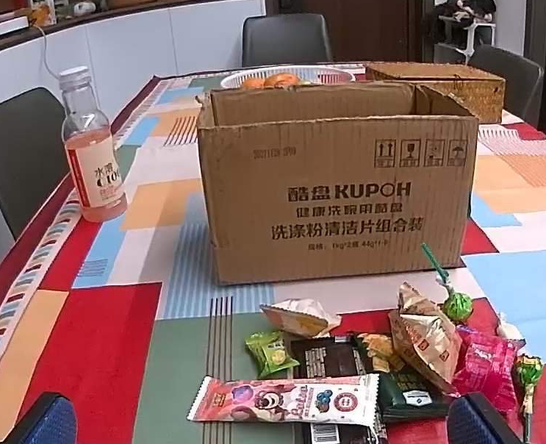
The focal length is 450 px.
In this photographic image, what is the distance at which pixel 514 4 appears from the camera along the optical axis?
74.37 inches

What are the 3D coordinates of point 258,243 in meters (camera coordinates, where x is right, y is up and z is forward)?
(-0.013, -0.019, 0.387)

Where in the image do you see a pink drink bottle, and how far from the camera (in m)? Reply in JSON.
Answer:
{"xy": [91, 158], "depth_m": 0.512}

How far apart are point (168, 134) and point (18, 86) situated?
924 millimetres

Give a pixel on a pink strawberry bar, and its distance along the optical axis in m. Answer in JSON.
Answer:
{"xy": [286, 398], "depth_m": 0.275}

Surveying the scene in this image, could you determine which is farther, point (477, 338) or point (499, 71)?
point (499, 71)

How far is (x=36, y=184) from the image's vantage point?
929 mm

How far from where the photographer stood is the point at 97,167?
52.0 cm

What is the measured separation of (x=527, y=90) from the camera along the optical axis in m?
0.886

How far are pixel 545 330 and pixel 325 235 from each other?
0.213m

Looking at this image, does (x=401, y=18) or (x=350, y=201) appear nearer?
(x=350, y=201)

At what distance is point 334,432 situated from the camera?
25.3 centimetres

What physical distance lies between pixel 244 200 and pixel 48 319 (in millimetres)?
219

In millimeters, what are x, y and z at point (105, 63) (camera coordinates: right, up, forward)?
(-838, 821, 2093)

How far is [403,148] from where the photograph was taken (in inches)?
13.75

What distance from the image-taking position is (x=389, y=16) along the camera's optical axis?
250.9 centimetres

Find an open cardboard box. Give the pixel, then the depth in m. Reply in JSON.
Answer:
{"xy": [337, 187], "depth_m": 0.364}

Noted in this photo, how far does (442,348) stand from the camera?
278mm

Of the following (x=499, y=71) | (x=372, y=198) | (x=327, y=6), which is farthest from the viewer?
(x=327, y=6)

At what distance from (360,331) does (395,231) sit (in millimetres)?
94
